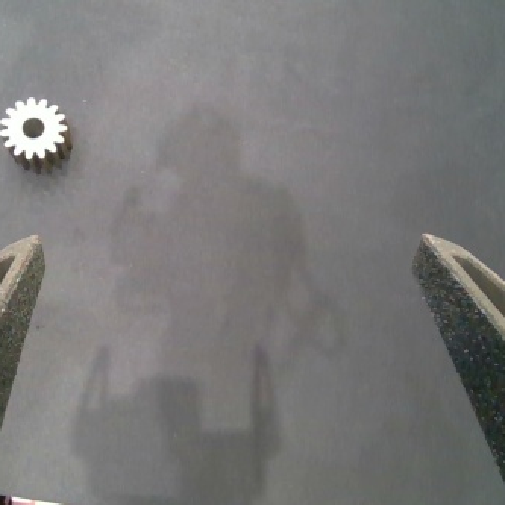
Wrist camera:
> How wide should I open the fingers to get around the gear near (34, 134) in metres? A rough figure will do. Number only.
0.04
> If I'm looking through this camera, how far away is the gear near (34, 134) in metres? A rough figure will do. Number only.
0.33
